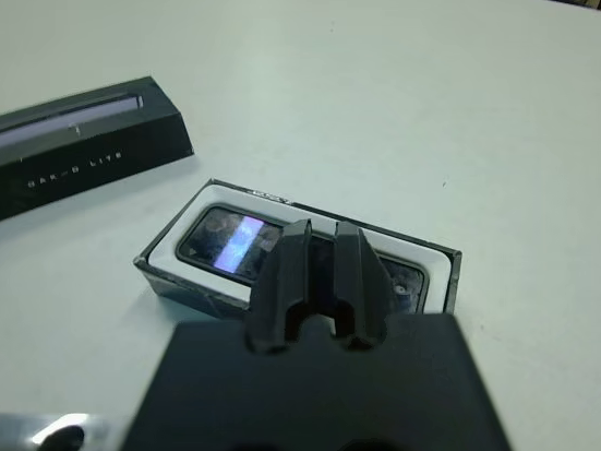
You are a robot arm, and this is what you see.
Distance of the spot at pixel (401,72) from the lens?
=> Roughly 27.3 cm from the viewpoint.
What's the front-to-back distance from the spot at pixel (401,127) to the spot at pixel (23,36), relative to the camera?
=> Looks like 14.5 cm.
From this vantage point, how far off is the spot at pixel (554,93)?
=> That's 24.3 cm.
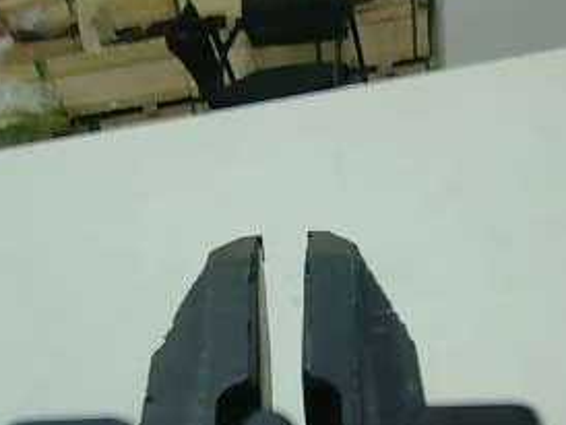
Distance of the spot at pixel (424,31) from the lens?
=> Roughly 271.6 cm from the viewpoint.
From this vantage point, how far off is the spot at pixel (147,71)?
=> That's 269.5 cm.
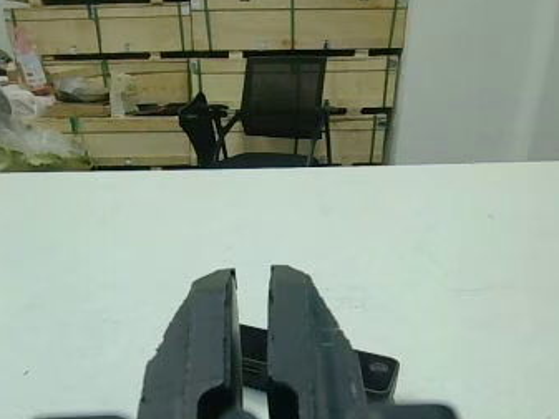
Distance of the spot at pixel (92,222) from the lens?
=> Roughly 44.4 cm from the viewpoint.
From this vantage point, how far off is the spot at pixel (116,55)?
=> That's 285.8 cm.
